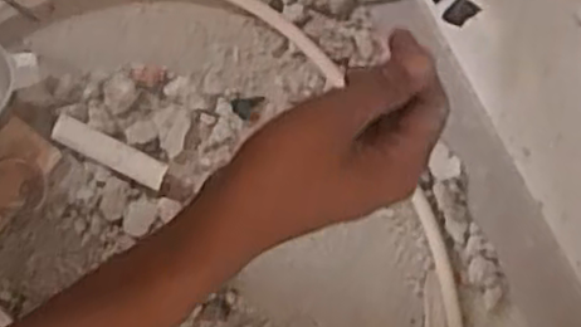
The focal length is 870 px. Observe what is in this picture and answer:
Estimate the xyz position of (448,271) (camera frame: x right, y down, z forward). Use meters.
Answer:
(0.111, 0.077, 0.663)

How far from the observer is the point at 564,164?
1.745 feet

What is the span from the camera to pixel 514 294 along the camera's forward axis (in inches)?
25.93

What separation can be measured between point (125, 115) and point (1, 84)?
9.4cm

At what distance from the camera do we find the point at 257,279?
0.642 meters

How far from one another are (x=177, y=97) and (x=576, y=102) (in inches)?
10.93

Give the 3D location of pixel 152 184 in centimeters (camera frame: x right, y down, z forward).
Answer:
(-10.0, 1.5, 62.3)

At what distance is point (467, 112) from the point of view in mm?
610

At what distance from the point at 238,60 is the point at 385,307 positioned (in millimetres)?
211

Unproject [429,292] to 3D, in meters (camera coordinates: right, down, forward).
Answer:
(0.097, 0.092, 0.658)

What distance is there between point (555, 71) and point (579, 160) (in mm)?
56

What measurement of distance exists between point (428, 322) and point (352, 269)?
0.063 meters

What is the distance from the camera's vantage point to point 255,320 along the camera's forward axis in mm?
635

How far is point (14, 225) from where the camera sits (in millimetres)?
613

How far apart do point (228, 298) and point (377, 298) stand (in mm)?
109

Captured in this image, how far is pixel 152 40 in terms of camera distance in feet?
2.142

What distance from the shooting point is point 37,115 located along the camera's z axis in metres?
0.622

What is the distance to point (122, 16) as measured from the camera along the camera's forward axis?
65.5 centimetres
